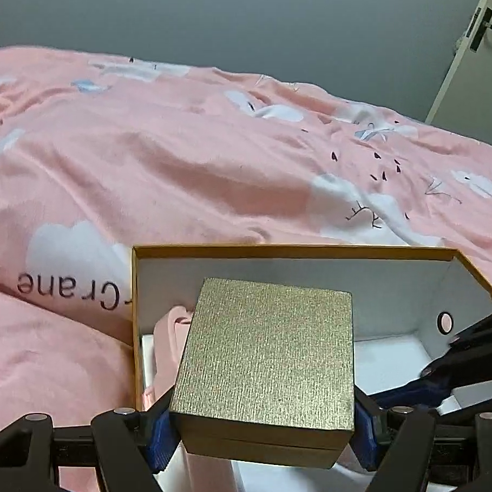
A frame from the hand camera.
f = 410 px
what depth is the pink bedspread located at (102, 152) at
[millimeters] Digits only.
342
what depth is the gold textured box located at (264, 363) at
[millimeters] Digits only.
123
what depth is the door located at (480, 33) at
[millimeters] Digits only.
1485
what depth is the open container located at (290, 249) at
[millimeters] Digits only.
307
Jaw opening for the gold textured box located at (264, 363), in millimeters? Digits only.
54
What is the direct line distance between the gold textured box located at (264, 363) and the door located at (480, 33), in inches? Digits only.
86
